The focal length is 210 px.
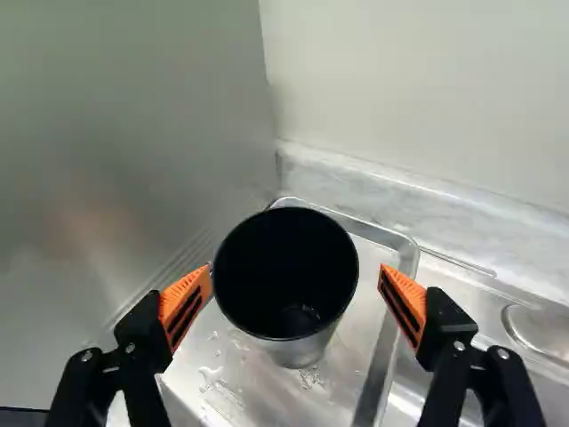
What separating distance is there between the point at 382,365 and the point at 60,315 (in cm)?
27.9

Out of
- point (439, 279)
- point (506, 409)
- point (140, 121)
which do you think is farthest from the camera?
point (439, 279)

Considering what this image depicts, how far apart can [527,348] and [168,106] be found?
43.4cm

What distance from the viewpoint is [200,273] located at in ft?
0.54

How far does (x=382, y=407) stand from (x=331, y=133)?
1.089 feet

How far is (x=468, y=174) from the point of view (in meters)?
0.27

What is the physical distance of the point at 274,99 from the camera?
33.3 centimetres

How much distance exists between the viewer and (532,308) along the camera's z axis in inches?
10.19

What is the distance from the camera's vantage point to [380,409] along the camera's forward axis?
189mm

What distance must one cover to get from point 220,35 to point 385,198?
27.5 centimetres

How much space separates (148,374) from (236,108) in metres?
0.23

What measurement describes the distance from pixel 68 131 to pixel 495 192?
41.4cm

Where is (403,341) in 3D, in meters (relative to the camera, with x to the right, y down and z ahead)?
(0.138, 0.149, 0.264)

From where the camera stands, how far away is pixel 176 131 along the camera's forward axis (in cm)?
17.3

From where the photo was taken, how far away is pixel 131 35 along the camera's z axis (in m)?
0.13

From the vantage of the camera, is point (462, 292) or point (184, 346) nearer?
point (184, 346)

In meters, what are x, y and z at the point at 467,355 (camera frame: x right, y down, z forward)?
(0.084, 0.064, 0.099)

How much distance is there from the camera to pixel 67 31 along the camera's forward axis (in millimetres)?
101

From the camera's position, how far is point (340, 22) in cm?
23.1

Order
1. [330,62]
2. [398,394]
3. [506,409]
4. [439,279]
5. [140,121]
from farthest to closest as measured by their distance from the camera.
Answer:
[439,279] → [330,62] → [398,394] → [140,121] → [506,409]

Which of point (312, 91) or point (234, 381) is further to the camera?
point (312, 91)

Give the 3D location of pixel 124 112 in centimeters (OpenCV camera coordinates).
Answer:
(-11.0, -7.2, 13.7)

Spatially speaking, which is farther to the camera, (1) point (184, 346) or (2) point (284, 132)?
(2) point (284, 132)
